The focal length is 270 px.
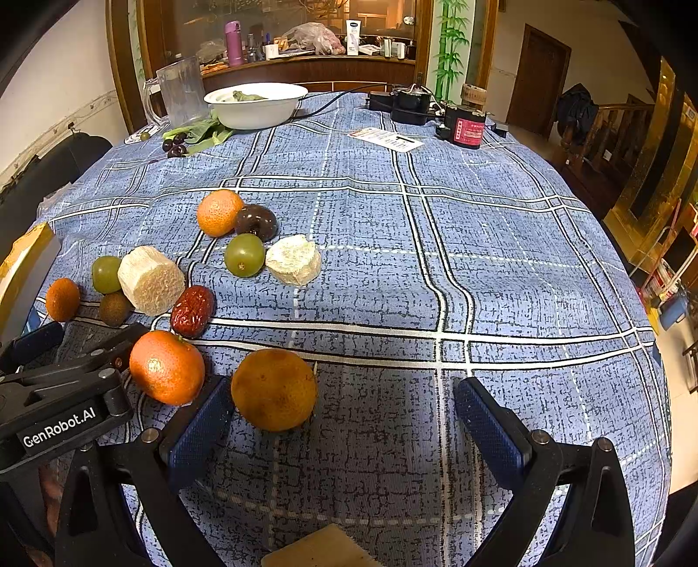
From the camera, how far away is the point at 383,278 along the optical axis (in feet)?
0.491

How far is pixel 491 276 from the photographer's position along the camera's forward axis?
15.0cm

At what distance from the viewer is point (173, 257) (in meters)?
0.160

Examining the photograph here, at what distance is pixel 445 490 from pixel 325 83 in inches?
44.26

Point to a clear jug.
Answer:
(179, 92)

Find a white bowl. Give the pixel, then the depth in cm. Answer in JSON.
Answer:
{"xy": [254, 104], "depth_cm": 25.6}

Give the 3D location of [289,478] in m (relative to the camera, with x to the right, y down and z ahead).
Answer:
(-0.022, 0.070, 0.087)

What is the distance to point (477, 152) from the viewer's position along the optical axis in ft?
0.867

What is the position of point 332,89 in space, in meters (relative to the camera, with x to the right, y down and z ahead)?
(-0.047, -0.799, 0.780)

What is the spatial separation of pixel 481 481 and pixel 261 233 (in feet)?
0.586

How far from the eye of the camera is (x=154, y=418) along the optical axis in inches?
3.74

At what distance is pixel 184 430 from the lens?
0.210ft

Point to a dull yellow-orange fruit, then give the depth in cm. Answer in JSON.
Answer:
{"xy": [273, 389], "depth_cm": 8.6}

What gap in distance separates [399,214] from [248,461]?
0.587ft

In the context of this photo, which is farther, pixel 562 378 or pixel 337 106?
pixel 337 106

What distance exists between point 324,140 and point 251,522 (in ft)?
1.112

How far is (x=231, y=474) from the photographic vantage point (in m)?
0.086

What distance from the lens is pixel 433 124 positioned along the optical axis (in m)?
0.328

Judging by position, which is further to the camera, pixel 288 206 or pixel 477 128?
pixel 477 128

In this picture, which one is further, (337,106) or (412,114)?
(337,106)

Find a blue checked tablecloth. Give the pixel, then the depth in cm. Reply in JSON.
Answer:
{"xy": [501, 245], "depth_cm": 16.9}
